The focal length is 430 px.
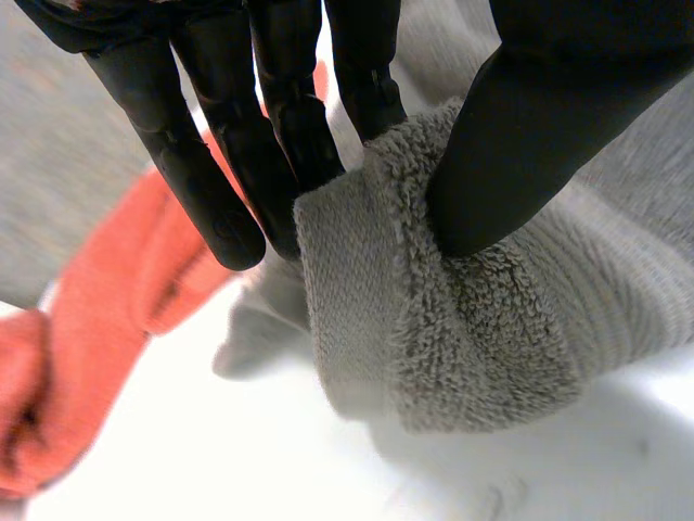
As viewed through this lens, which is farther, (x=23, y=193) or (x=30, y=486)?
(x=23, y=193)

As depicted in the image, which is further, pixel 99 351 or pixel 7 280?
pixel 7 280

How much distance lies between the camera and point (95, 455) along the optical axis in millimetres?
291

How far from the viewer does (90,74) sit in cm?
49.3

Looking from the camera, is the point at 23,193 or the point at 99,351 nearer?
the point at 99,351

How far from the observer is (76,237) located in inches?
22.09

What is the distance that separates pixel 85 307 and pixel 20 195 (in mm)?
272

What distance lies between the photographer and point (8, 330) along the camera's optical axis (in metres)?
0.344

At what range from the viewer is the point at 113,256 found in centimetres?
34.1

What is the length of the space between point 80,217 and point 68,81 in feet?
0.546

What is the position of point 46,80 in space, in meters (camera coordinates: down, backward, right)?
(-0.206, -0.473, -0.339)

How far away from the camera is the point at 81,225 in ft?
1.832

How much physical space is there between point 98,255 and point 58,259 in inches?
10.92

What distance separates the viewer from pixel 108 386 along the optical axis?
32.0 centimetres

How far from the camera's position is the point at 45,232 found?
0.538 meters

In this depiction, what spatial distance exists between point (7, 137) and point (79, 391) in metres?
0.339

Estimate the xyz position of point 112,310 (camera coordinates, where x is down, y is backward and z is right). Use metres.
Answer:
(0.037, -0.333, -0.186)

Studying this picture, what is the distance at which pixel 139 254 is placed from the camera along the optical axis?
33.3 centimetres

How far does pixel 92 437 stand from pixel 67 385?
0.048 m

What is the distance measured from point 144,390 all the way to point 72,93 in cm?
39.0

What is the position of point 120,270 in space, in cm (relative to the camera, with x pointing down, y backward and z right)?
(0.5, -33.6, -18.0)
